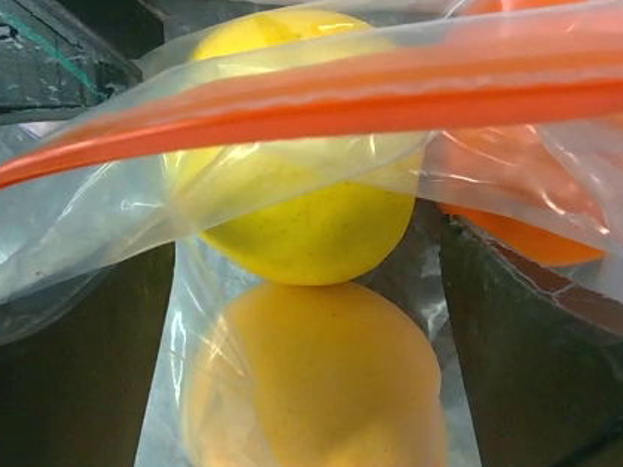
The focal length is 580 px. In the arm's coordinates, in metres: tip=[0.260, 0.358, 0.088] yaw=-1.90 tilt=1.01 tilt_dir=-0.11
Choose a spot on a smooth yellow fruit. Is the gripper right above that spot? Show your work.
Smooth yellow fruit: pixel (314, 388)
Where the gripper would land: (310, 221)
Gap right in the image ≈ 0.004 m
Gap up in the image ≈ -0.041 m
Image right, in the arm's axes = (cos(yaw), sin(yaw)) = (cos(-1.90), sin(-1.90)) = (-0.323, -0.946)
Image up, in the arm's axes = (-sin(yaw), cos(yaw)) = (0.946, -0.323)
Move = gap right × image right + gap up × image up = 0.004 × (-0.323, -0.946) + (-0.041) × (0.946, -0.323) = (-0.040, 0.009) m
Target = tip + move = (0.260, 0.358) + (-0.040, 0.009) = (0.220, 0.367) m
Distance to move = √((-0.040)² + 0.009²) = 0.041 m
Lined up (within 0.02 m)? 0.041 ≥ 0.02, so no
